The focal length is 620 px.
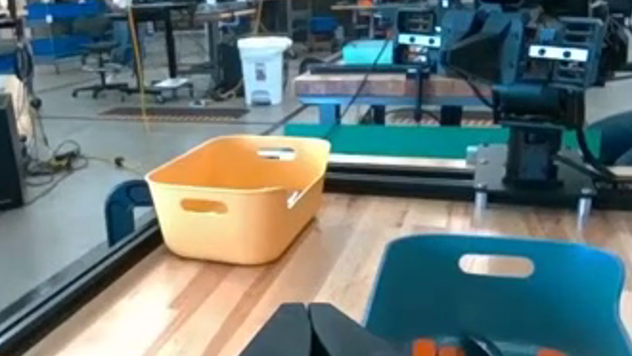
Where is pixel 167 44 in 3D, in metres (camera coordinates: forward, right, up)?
(5.667, -1.363, 1.212)

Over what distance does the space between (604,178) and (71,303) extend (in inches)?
22.93

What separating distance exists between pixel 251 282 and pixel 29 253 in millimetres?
2558

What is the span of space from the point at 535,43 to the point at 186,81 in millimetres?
5338

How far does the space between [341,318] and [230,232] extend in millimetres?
456

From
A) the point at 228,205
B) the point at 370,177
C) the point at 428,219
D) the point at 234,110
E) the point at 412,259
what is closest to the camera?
the point at 412,259

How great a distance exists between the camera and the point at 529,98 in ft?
2.276

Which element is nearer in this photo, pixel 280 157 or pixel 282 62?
pixel 280 157

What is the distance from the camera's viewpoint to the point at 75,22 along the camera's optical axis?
5490mm

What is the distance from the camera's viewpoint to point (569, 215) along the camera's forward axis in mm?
695

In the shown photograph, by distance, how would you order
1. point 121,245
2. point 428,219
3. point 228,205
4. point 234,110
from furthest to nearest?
point 234,110 > point 428,219 > point 121,245 > point 228,205

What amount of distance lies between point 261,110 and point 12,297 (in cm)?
327.6

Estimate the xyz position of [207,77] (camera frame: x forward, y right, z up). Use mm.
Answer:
(5898, -1034, 947)

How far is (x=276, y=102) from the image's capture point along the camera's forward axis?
5565 mm

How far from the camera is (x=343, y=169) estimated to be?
2.731ft

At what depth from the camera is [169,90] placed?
571.0 centimetres

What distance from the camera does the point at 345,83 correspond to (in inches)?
70.62

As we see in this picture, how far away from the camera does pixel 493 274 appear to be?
1.414 ft

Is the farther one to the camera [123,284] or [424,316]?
[123,284]

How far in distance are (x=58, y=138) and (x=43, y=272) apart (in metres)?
2.407

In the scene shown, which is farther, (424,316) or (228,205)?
(228,205)

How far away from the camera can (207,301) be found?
509 millimetres

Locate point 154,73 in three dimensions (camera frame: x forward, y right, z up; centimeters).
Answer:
(588.3, -154.9, 99.2)
